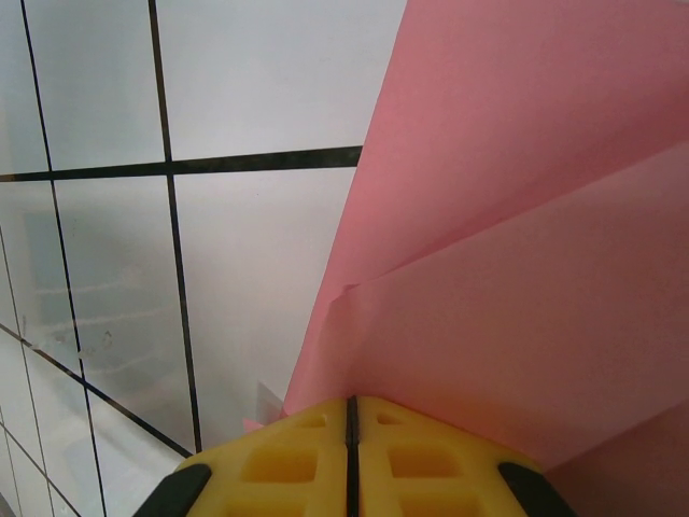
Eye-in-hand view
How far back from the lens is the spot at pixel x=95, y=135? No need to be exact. ~15 centimetres
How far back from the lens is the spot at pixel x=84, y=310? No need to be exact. ~19 centimetres
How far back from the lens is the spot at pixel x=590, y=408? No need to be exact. ~6 centimetres
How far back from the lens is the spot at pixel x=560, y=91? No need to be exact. ~6 centimetres
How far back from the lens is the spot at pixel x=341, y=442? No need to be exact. ~7 centimetres
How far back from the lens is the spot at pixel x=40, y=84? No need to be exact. ~18 centimetres
